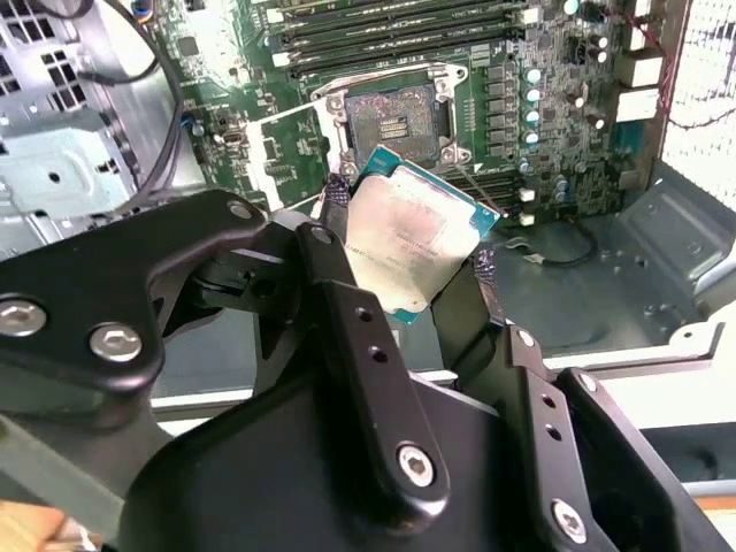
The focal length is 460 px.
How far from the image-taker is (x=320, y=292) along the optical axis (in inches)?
3.55

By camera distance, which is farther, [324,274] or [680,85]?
[680,85]

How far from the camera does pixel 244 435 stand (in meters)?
0.061

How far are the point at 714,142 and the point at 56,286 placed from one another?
288 millimetres

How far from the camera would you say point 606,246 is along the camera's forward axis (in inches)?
12.19

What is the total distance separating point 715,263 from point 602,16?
0.503 feet

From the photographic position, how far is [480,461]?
3.05 inches

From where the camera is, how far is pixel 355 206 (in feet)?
0.457

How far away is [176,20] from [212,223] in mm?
250

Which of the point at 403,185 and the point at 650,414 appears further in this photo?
the point at 650,414

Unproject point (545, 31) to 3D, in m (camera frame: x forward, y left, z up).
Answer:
(0.276, -0.110, 0.148)

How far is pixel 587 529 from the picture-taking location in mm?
67

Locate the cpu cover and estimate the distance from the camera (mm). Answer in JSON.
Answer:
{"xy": [286, 147], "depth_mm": 323}

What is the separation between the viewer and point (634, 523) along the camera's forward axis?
8.5cm

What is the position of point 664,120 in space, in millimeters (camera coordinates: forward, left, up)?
(272, -179, 92)

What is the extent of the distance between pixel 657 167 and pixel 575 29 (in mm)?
100

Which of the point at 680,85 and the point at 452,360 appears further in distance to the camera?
the point at 680,85

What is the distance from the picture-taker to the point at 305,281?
99 millimetres
